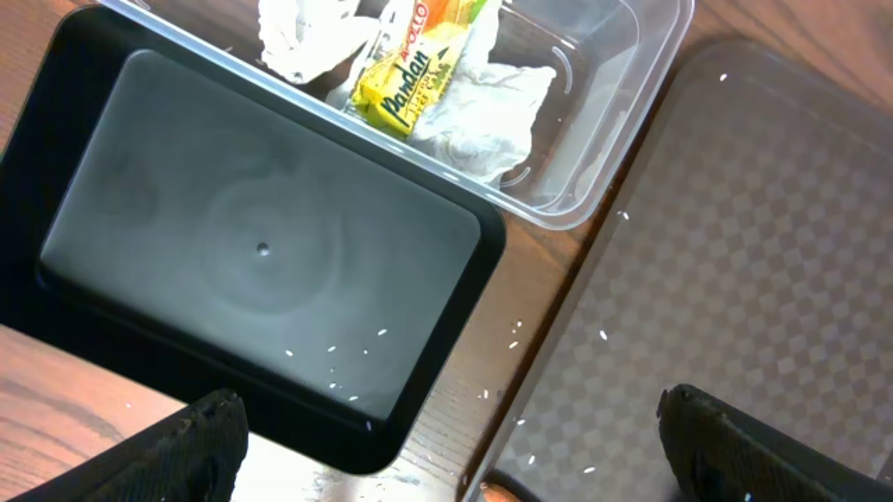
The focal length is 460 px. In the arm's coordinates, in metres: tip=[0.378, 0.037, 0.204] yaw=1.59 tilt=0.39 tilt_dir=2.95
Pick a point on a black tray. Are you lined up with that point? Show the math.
Black tray: at (88, 299)
Spot straight below the gripper: (421, 278)
Offset right in the picture ≈ -0.218 m
Offset up in the picture ≈ -0.014 m
Picture right, in the arm's axes = (cos(yaw), sin(yaw)) = (cos(1.59), sin(1.59)) = (-0.019, 1.000)
Picture up, in the arm's axes = (-sin(yaw), cos(yaw)) = (-1.000, -0.019)
Move = offset right × picture right + offset up × picture up = -0.218 × (-0.019, 1.000) + (-0.014) × (-1.000, -0.019) = (0.018, -0.218) m
Target = tip + move = (0.378, 0.037) + (0.018, -0.218) = (0.396, -0.181) m
Distance to move = √(0.018² + (-0.218)²) = 0.219 m
Lined up (within 0.02 m)? 0.219 ≥ 0.02, so no
